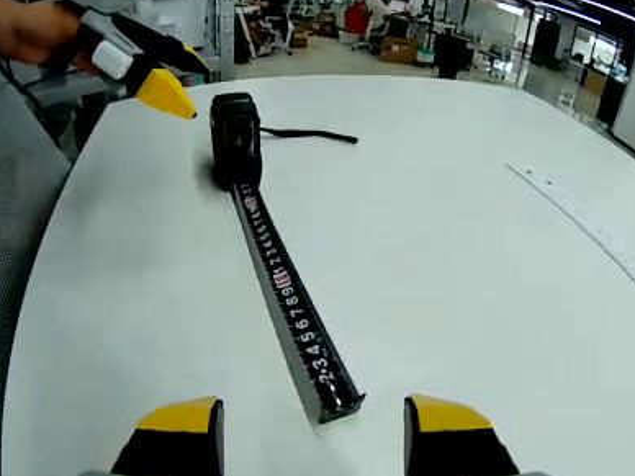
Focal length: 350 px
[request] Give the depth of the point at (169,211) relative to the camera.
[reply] It's 29.9 cm away.
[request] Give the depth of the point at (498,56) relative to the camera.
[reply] It's 452.7 cm away.
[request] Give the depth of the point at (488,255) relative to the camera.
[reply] It's 28.0 cm away.
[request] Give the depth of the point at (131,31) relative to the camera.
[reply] It's 25.5 cm away.
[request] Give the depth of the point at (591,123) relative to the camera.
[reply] It's 383.8 cm away.
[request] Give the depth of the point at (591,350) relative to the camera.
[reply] It's 20.0 cm away.
